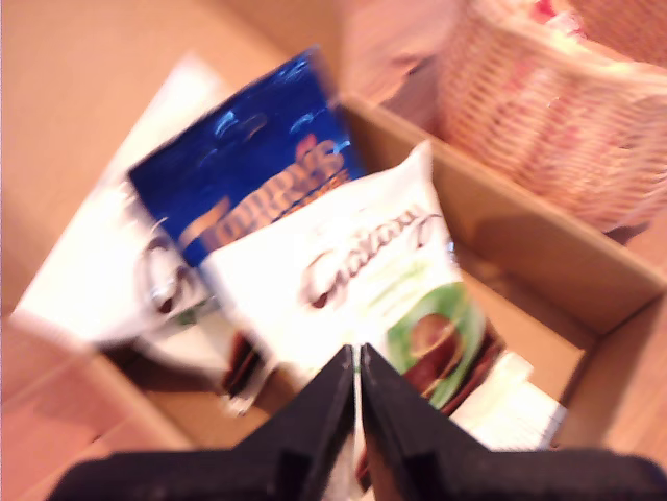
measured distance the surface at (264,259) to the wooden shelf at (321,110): Not visible
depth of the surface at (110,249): 213 mm
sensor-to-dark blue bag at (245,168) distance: 208 mm
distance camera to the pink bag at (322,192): Can't see any pink bag
